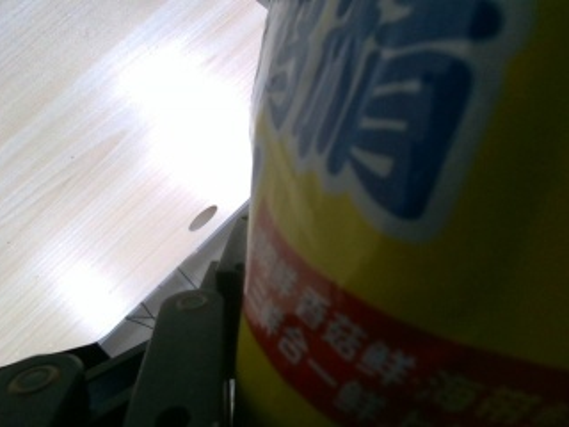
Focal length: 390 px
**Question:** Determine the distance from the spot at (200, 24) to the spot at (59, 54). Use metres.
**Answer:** 0.09 m

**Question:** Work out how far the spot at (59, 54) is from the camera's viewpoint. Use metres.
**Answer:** 0.21 m

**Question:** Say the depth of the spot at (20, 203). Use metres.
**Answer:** 0.28 m

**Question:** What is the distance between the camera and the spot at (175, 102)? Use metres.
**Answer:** 0.31 m

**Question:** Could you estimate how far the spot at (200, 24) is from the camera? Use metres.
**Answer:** 0.26 m

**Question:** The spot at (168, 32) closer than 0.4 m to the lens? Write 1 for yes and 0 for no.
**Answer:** 1

